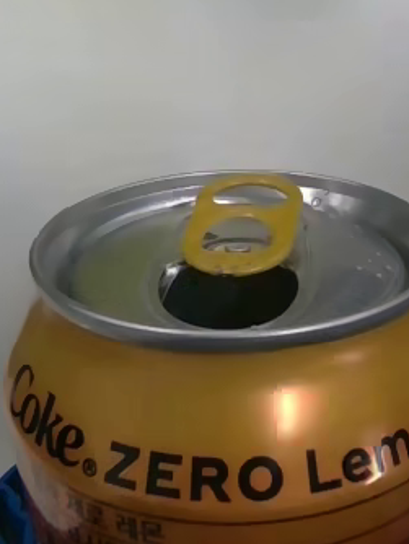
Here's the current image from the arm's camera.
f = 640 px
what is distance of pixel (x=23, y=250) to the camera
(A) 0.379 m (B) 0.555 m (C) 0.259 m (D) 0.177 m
(A)
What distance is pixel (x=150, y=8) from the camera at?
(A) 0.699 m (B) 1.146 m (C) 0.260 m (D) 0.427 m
(D)
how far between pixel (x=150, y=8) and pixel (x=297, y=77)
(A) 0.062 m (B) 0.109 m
(B)
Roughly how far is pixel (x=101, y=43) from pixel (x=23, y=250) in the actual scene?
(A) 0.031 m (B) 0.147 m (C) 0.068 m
(B)
